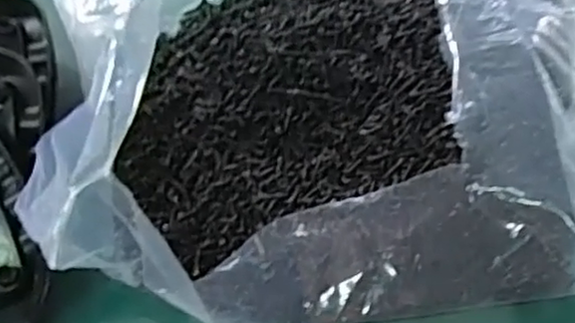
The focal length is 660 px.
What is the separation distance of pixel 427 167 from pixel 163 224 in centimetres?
12.7

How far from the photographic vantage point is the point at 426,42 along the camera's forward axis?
0.33 m

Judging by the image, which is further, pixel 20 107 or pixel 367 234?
pixel 20 107

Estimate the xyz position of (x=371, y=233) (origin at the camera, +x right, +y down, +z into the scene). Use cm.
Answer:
(3.8, 3.2, 29.2)

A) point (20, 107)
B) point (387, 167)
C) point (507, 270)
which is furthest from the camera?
point (20, 107)

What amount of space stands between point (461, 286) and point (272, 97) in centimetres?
13.4

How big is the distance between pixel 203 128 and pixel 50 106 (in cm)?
7.2

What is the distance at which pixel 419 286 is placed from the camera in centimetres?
28.6

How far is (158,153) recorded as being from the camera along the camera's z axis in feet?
1.14

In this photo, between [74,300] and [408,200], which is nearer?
[408,200]

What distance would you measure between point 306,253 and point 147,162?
0.10 metres

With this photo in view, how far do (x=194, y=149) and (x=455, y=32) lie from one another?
0.14 meters

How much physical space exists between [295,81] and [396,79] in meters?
0.05

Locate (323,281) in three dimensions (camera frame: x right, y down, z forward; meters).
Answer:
(0.016, 0.053, 0.292)

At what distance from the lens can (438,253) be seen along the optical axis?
0.944ft

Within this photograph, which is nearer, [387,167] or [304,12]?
[387,167]

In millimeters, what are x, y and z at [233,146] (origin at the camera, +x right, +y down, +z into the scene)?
(-24, -7, 337)

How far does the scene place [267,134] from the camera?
338 mm

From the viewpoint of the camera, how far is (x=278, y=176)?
323 millimetres

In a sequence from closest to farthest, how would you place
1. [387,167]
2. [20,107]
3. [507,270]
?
[507,270] < [387,167] < [20,107]

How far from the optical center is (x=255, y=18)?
378mm

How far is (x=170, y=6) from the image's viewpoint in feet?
1.32

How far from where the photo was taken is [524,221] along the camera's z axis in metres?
0.28
